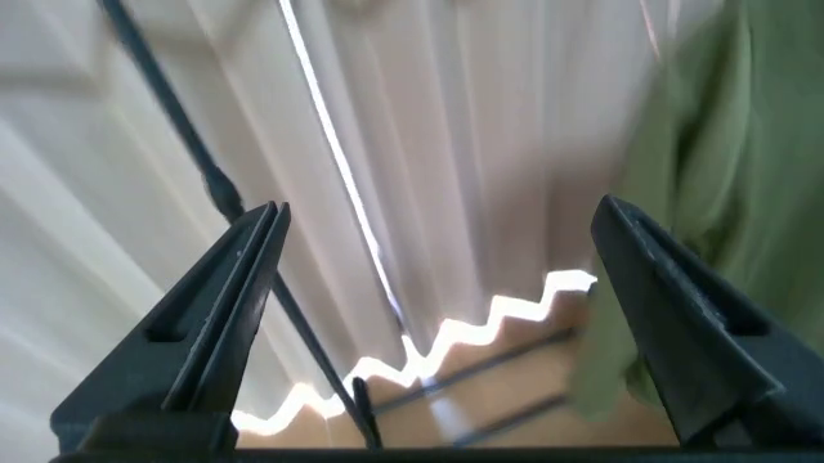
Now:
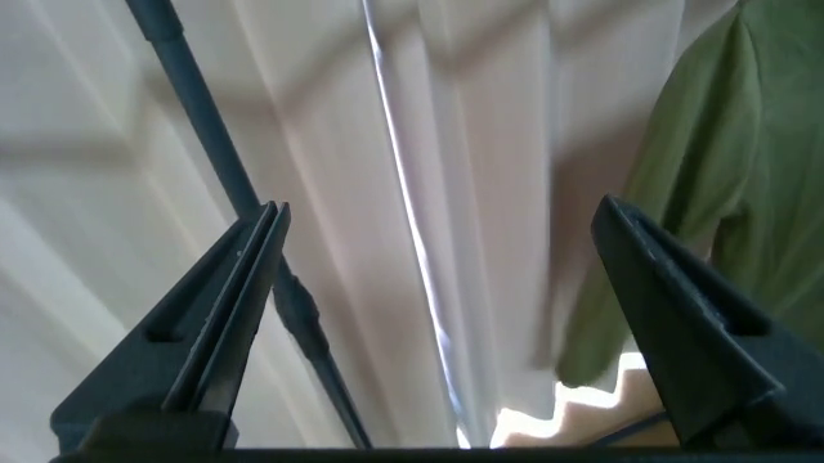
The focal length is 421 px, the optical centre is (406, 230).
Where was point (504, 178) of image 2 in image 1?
[412, 108]
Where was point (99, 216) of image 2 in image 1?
[77, 138]
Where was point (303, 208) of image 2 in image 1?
[244, 135]
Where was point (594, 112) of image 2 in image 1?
[485, 51]
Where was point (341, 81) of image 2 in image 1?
[259, 25]
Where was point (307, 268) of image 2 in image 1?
[253, 186]
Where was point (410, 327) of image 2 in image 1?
[346, 239]
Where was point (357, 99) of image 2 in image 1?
[273, 40]
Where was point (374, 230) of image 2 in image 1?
[304, 153]
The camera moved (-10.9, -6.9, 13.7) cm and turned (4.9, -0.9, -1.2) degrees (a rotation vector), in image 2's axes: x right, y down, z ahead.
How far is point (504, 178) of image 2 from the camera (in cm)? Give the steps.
In image 1: (412, 108)
Lens distortion: small
Corrected for the turn = (412, 108) rotated by (-4.9, 0.9, 1.2) degrees = (421, 146)
Shift in x = 421 − 504 = -83 px
Pixels from centre = 421 − 406 = 15 px
Depth = (focal length × move right − pixels from centre × move ahead) ÷ shift = (421 × (-10.9) − 15 × 13.7) ÷ (-83) = (-4588.9 − 205.5) ÷ (-83) = -4794.4 ÷ (-83) = 57.8 cm
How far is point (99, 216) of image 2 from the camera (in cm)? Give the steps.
In image 1: (77, 138)
Lens distortion: small
Corrected for the turn = (77, 138) rotated by (-4.9, 0.9, 1.2) degrees = (94, 169)
Shift in y = 169 − 216 = -47 px
Pixels from centre = 169 − 230 = -61 px
Depth = (focal length × move down − pixels from centre × move ahead) ÷ shift = (421 × (-6.9) − (-61) × 13.7) ÷ (-47) = (-2904.9 − (-835.7)) ÷ (-47) = -2069.2 ÷ (-47) = 44.0 cm
